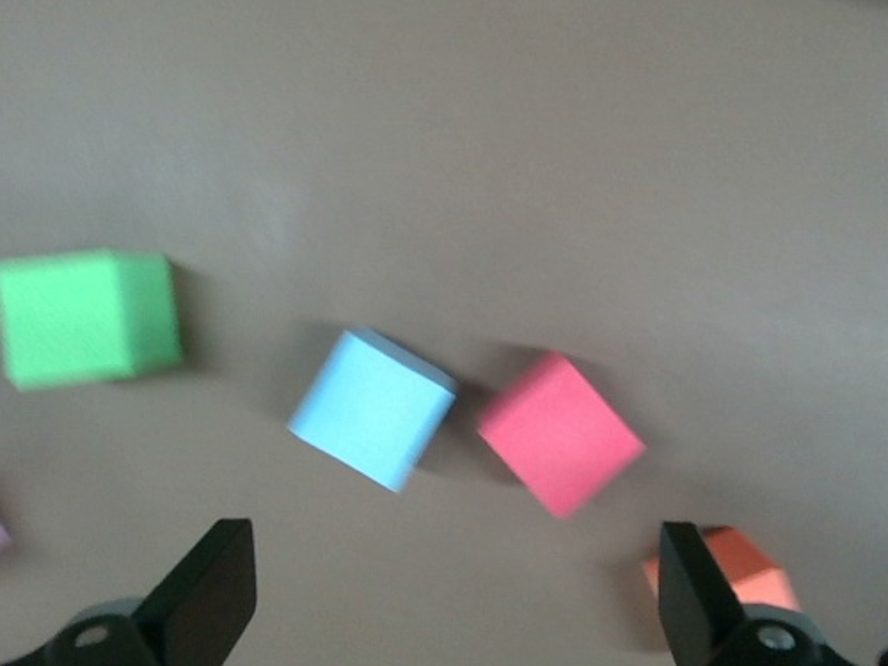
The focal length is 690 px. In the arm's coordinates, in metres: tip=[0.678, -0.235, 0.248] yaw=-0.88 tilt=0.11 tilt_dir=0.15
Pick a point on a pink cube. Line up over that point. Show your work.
Pink cube: at (551, 427)
Where the gripper would land: (460, 407)
Gap right in the picture: about 0.048 m
Gap up in the picture: about -0.003 m
Picture right, in the arm's axes = (cos(yaw), sin(yaw)) = (cos(-0.88), sin(-0.88)) = (0.637, -0.771)
Picture up, in the arm's axes = (-sin(yaw), cos(yaw)) = (0.771, 0.637)
Move = gap right * picture right + gap up * picture up = 0.048 * (0.637, -0.771) + (-0.003) * (0.771, 0.637) = (0.028, -0.039) m
Target = tip + move = (0.678, -0.235) + (0.028, -0.039) = (0.706, -0.274) m
Length of the move = sqrt(0.028^2 + (-0.039)^2) = 0.048 m
Lined up to begin with (within 0.02 m)? 0.048 >= 0.02, so no
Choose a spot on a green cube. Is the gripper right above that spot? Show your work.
Green cube: at (86, 315)
Where the gripper would land: (460, 407)
Gap right in the picture: about -0.187 m
Gap up in the picture: about 0.061 m
Picture right, in the arm's axes = (cos(yaw), sin(yaw)) = (cos(-0.88), sin(-0.88)) = (0.637, -0.771)
Picture up, in the arm's axes = (-sin(yaw), cos(yaw)) = (0.771, 0.637)
Move = gap right * picture right + gap up * picture up = -0.187 * (0.637, -0.771) + 0.061 * (0.771, 0.637) = (-0.072, 0.183) m
Target = tip + move = (0.678, -0.235) + (-0.072, 0.183) = (0.606, -0.052) m
Length of the move = sqrt((-0.072)^2 + 0.183^2) = 0.197 m
Lined up (within 0.02 m)? 0.197 >= 0.02, so no
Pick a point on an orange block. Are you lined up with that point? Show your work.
Orange block: at (755, 578)
Where the gripper would land: (460, 407)
Gap right in the picture: about 0.155 m
Gap up in the picture: about -0.088 m
Picture right, in the arm's axes = (cos(yaw), sin(yaw)) = (cos(-0.88), sin(-0.88)) = (0.637, -0.771)
Picture up, in the arm's axes = (-sin(yaw), cos(yaw)) = (0.771, 0.637)
Move = gap right * picture right + gap up * picture up = 0.155 * (0.637, -0.771) + (-0.088) * (0.771, 0.637) = (0.031, -0.176) m
Target = tip + move = (0.678, -0.235) + (0.031, -0.176) = (0.709, -0.411) m
Length of the move = sqrt(0.031^2 + (-0.176)^2) = 0.179 m
Lined up (within 0.02 m)? 0.179 >= 0.02, so no
